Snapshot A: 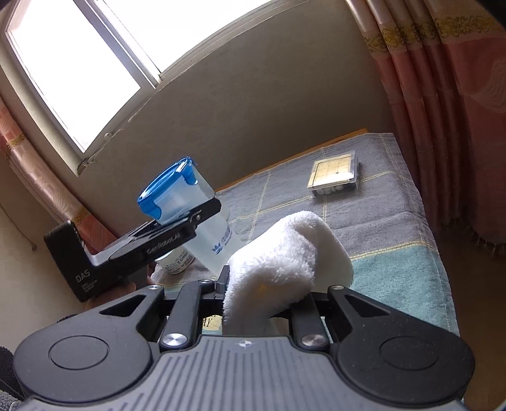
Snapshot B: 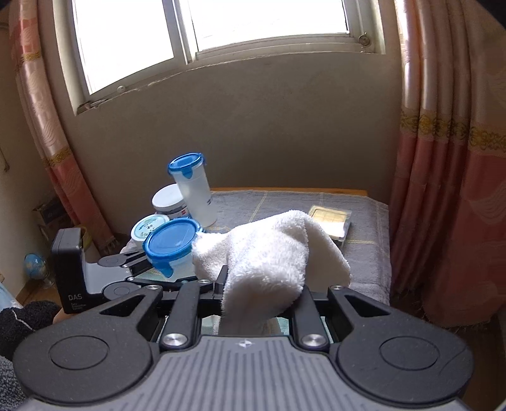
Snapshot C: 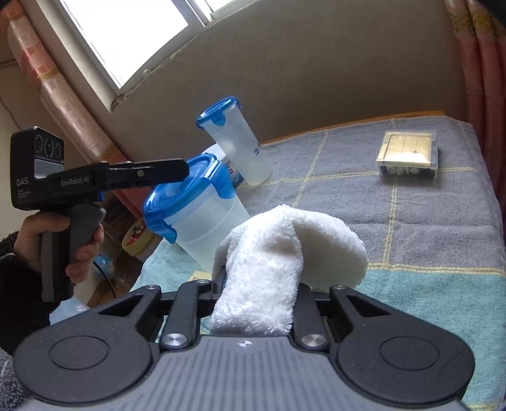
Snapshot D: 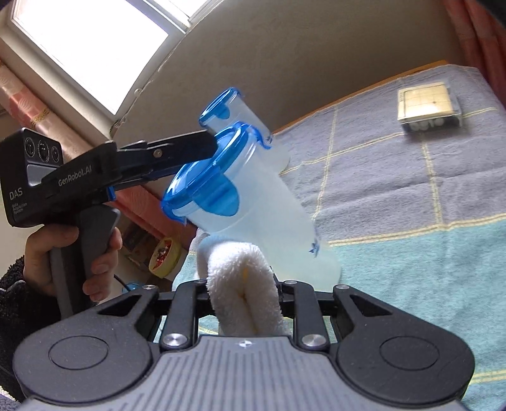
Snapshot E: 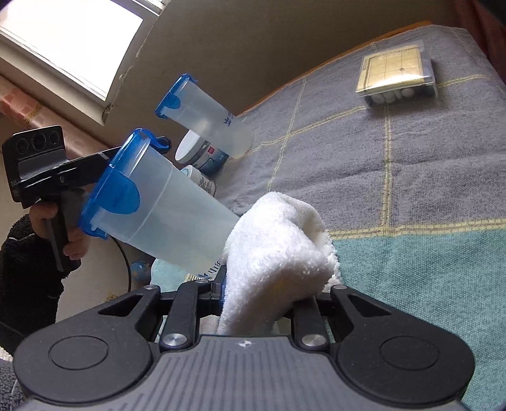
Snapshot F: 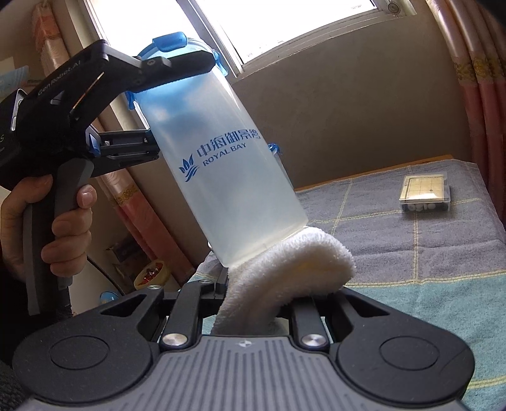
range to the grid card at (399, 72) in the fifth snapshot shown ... 0.168 meters
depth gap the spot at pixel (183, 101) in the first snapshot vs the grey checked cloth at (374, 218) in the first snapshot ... 0.435 meters
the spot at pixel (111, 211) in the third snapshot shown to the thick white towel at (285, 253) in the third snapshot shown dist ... 1.621 meters
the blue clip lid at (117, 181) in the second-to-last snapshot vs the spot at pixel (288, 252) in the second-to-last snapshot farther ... the blue clip lid at (117, 181) in the second-to-last snapshot
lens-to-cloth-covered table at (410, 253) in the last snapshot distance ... 0.258 meters
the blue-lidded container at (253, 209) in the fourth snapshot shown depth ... 0.148 meters
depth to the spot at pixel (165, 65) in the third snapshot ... 0.721 meters
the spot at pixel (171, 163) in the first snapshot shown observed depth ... 0.932 meters
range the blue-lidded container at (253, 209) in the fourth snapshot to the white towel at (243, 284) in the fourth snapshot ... 0.065 meters
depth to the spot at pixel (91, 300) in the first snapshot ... 0.205 meters
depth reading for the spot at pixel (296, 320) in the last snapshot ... 0.068 meters
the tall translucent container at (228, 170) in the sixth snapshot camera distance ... 0.133 meters
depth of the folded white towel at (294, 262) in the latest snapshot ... 0.082 meters
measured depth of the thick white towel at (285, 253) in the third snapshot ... 0.092 meters
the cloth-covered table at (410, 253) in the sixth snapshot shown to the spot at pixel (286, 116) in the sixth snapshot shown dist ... 0.618 meters
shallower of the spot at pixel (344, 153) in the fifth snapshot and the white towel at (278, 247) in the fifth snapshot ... the white towel at (278, 247) in the fifth snapshot
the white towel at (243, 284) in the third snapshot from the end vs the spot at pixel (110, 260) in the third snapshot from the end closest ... the white towel at (243, 284) in the third snapshot from the end
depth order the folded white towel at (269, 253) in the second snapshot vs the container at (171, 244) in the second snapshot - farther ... the container
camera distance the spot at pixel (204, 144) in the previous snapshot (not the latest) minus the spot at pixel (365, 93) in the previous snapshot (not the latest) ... 0.210 meters
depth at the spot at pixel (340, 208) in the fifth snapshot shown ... 0.194 meters
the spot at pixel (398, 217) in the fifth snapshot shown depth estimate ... 0.146 meters
